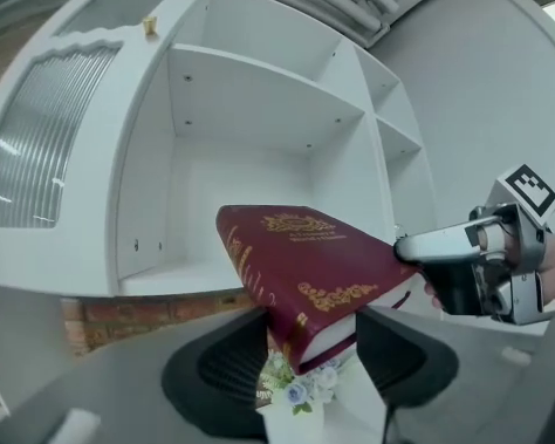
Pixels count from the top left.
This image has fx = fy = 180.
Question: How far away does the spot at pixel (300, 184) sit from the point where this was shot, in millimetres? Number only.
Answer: 504

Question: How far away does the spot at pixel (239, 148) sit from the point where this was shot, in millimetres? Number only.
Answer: 447

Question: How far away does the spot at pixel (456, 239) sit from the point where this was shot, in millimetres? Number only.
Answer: 97

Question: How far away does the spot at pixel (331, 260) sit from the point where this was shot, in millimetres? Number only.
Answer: 124

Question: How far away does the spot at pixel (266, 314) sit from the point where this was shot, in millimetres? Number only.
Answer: 104

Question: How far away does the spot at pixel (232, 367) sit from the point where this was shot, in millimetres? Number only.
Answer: 78

